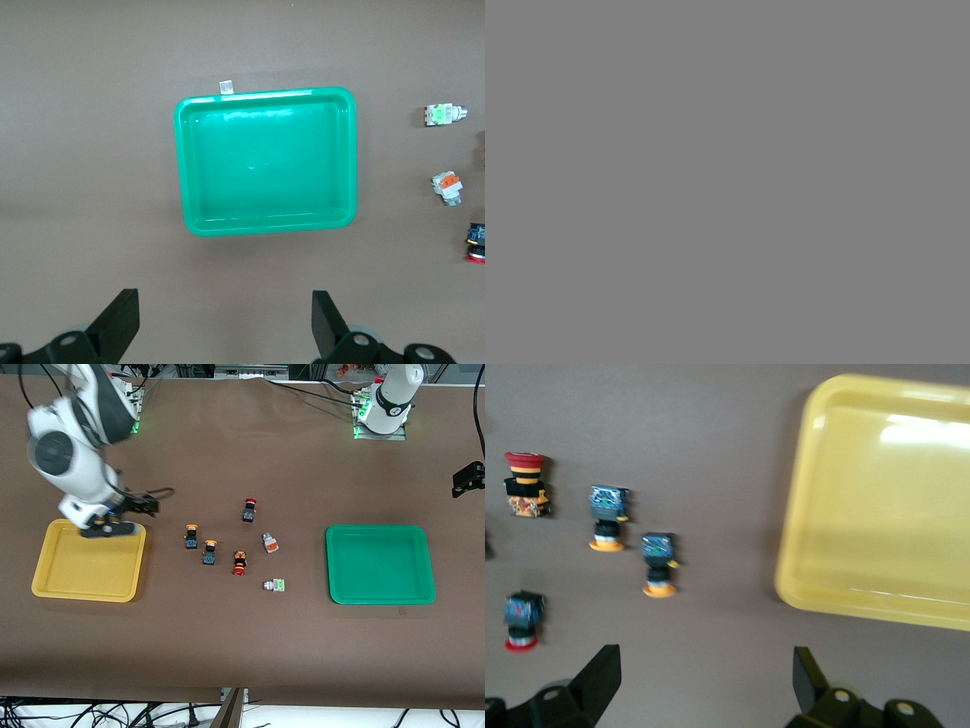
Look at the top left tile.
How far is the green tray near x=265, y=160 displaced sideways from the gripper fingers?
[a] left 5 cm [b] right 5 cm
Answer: [b]
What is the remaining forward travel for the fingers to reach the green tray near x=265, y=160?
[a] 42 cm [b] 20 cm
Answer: [a]
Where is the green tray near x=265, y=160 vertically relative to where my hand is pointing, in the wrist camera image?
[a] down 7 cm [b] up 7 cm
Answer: [b]
